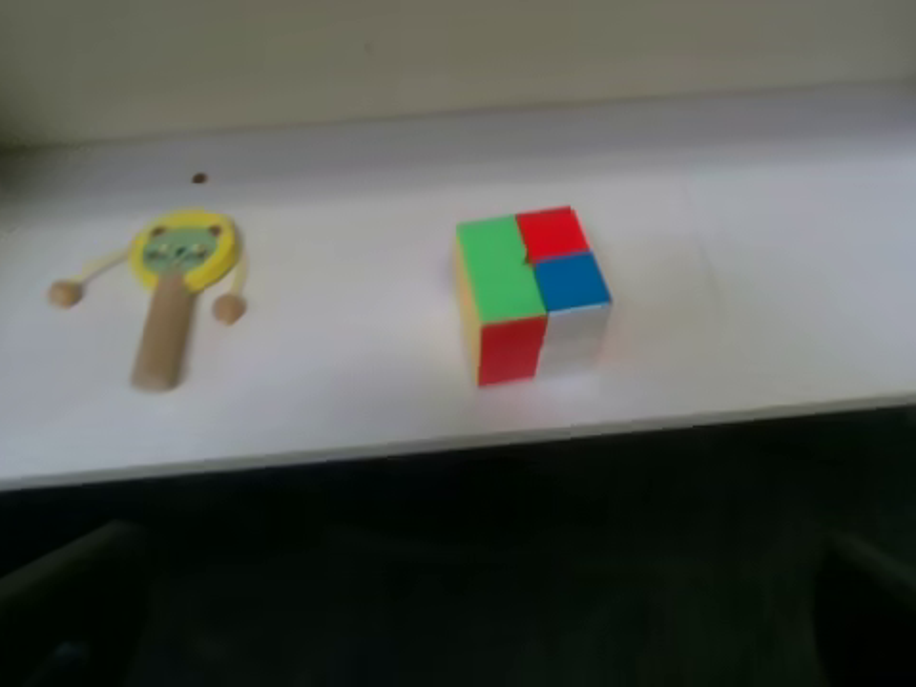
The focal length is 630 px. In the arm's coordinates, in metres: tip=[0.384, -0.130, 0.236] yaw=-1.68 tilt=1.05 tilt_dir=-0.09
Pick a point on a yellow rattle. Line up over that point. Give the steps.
Yellow rattle: pixel (184, 250)
Where the gripper would land: (459, 671)
Gap right in the picture: about -0.135 m
Gap up in the picture: about 0.170 m
Picture right, in the arm's axes = (cos(yaw), sin(yaw)) = (cos(-1.68), sin(-1.68)) = (-0.109, -0.994)
Picture up, in the arm's axes = (-sin(yaw), cos(yaw)) = (0.994, -0.109)
Move = gap right * picture right + gap up * picture up = -0.135 * (-0.109, -0.994) + 0.170 * (0.994, -0.109) = (0.184, 0.116) m
New position = tip + move = (0.384, -0.130) + (0.184, 0.116) = (0.568, -0.014) m
Distance to move = sqrt(0.184^2 + 0.116^2) = 0.218 m
Lined up before the move (within 0.02 m)? 0.218 >= 0.02, so no
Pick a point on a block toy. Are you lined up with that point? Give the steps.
Block toy: pixel (531, 283)
Where the gripper would land: (459, 671)
Gap right in the picture: about 0.026 m
Gap up in the picture: about 0.123 m
Picture right, in the arm's axes = (cos(yaw), sin(yaw)) = (cos(-1.68), sin(-1.68)) = (-0.109, -0.994)
Picture up, in the arm's axes = (-sin(yaw), cos(yaw)) = (0.994, -0.109)
Move = gap right * picture right + gap up * picture up = 0.026 * (-0.109, -0.994) + 0.123 * (0.994, -0.109) = (0.119, -0.039) m
New position = tip + move = (0.384, -0.130) + (0.119, -0.039) = (0.503, -0.169) m
Distance to move = sqrt(0.119^2 + (-0.039)^2) = 0.125 m
Lined up (within 0.02 m)? 0.125 >= 0.02, so no
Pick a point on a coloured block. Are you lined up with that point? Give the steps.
Coloured block: pixel (552, 231)
Where the gripper would land: (459, 671)
Gap right in the picture: about 0.036 m
Gap up in the picture: about 0.149 m
Picture right, in the arm's axes = (cos(yaw), sin(yaw)) = (cos(-1.68), sin(-1.68)) = (-0.109, -0.994)
Picture up, in the arm's axes = (-sin(yaw), cos(yaw)) = (0.994, -0.109)
Move = gap right * picture right + gap up * picture up = 0.036 * (-0.109, -0.994) + 0.149 * (0.994, -0.109) = (0.144, -0.052) m
New position = tip + move = (0.384, -0.130) + (0.144, -0.052) = (0.528, -0.182) m
Distance to move = sqrt(0.144^2 + (-0.052)^2) = 0.153 m
Lined up (within 0.02 m)? 0.153 >= 0.02, so no
